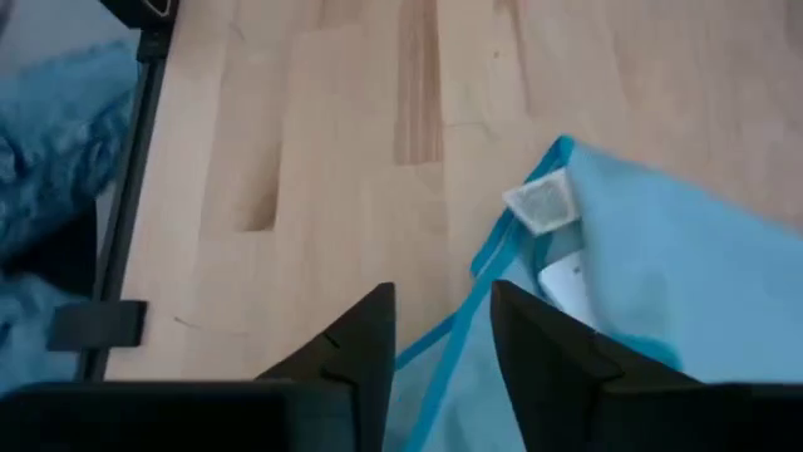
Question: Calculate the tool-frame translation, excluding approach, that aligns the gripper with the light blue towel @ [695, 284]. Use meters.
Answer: right by 0.109 meters; down by 0.024 meters

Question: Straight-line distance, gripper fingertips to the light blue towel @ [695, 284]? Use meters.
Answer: 0.122 meters

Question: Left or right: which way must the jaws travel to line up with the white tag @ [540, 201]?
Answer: right

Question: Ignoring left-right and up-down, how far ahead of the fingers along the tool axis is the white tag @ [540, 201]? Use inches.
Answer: 3.0 inches

